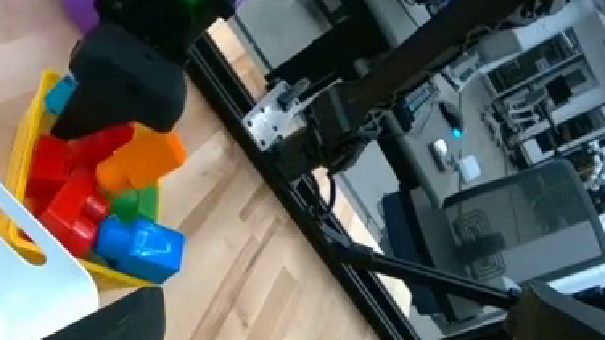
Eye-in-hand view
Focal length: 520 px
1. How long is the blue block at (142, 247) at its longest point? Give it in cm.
Probably 5.9 centimetres.
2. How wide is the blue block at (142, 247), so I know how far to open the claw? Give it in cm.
It measures about 3.9 centimetres.
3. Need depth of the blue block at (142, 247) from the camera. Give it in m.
That's 0.355 metres.
